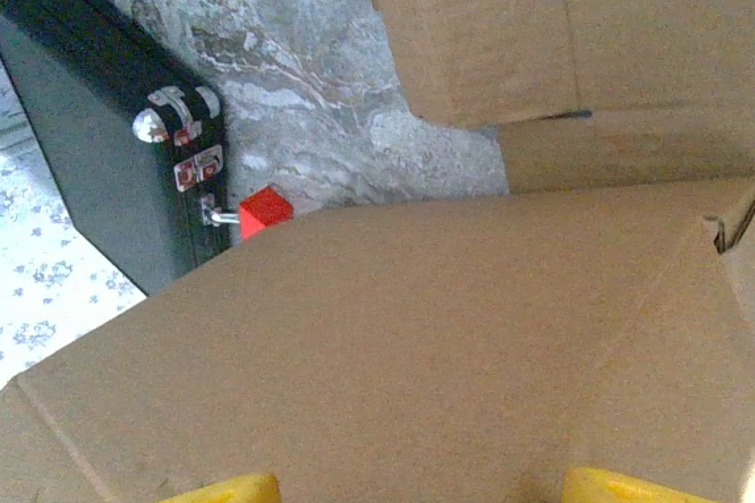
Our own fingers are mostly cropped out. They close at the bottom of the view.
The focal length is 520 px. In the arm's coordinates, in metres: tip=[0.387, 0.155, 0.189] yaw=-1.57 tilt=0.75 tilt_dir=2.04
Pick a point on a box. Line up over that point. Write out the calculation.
Box: pixel (701, 79)
Going straight down, the gripper lands at: (420, 494)
Offset right in the picture ≈ -0.010 m (measured parallel to the ground, though from here the point appears right of the landing spot)
Offset up in the picture ≈ 0.024 m
Picture right, in the arm's axes = (cos(yaw), sin(yaw)) = (cos(-1.57), sin(-1.57)) = (0.001, -1.000)
Picture up, in the arm's axes = (-sin(yaw), cos(yaw)) = (1.000, 0.001)
Move = offset right · picture right + offset up · picture up = -0.010 · (0.001, -1.000) + 0.024 · (1.000, 0.001) = (0.024, 0.010) m
New position = tip + move = (0.387, 0.155) + (0.024, 0.010) = (0.411, 0.165) m
Length of the move = √(0.024² + 0.010²) = 0.026 m
Lined up already (within 0.02 m)? 0.026 ≥ 0.02, so no
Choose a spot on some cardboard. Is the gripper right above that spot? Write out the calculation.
Cardboard: pixel (415, 361)
Going straight down, the gripper lands at: (420, 494)
Offset right in the picture ≈ -0.030 m
Offset up in the picture ≈ -0.015 m (measured parallel to the ground, though from here the point appears above the landing spot)
Picture right, in the arm's axes = (cos(yaw), sin(yaw)) = (cos(-1.57), sin(-1.57)) = (0.001, -1.000)
Picture up, in the arm's axes = (-sin(yaw), cos(yaw)) = (1.000, 0.001)
Move = offset right · picture right + offset up · picture up = -0.030 · (0.001, -1.000) + (-0.015) · (1.000, 0.001) = (-0.015, 0.030) m
New position = tip + move = (0.387, 0.155) + (-0.015, 0.030) = (0.372, 0.185) m
Length of the move = √((-0.015)² + 0.030²) = 0.034 m
Lined up (within 0.02 m)? 0.034 ≥ 0.02, so no
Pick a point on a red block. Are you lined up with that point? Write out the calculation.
Red block: pixel (264, 209)
Going straight down, the gripper lands at: (420, 494)
Offset right in the picture ≈ -0.273 m
Offset up in the picture ≈ -0.126 m (measured parallel to the ground, though from here the point appears above the landing spot)
Picture right, in the arm's axes = (cos(yaw), sin(yaw)) = (cos(-1.57), sin(-1.57)) = (0.001, -1.000)
Picture up, in the arm's axes = (-sin(yaw), cos(yaw)) = (1.000, 0.001)
Move = offset right · picture right + offset up · picture up = -0.273 · (0.001, -1.000) + (-0.126) · (1.000, 0.001) = (-0.126, 0.273) m
New position = tip + move = (0.387, 0.155) + (-0.126, 0.273) = (0.261, 0.428) m
Length of the move = √((-0.126)² + 0.273²) = 0.301 m
Lined up (within 0.02 m)? 0.301 ≥ 0.02, so no
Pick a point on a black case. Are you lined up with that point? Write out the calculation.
Black case: pixel (86, 70)
Going straight down, the gripper lands at: (420, 494)
Offset right in the picture ≈ -0.370 m
Offset up in the picture ≈ -0.029 m (measured parallel to the ground, though from here the point appears above the landing spot)
Picture right, in the arm's axes = (cos(yaw), sin(yaw)) = (cos(-1.57), sin(-1.57)) = (0.001, -1.000)
Picture up, in the arm's axes = (-sin(yaw), cos(yaw)) = (1.000, 0.001)
Move = offset right · picture right + offset up · picture up = -0.370 · (0.001, -1.000) + (-0.029) · (1.000, 0.001) = (-0.029, 0.370) m
New position = tip + move = (0.387, 0.155) + (-0.029, 0.370) = (0.358, 0.525) m
Length of the move = √((-0.029)² + 0.370²) = 0.371 m
Lined up (within 0.02 m)? 0.371 ≥ 0.02, so no
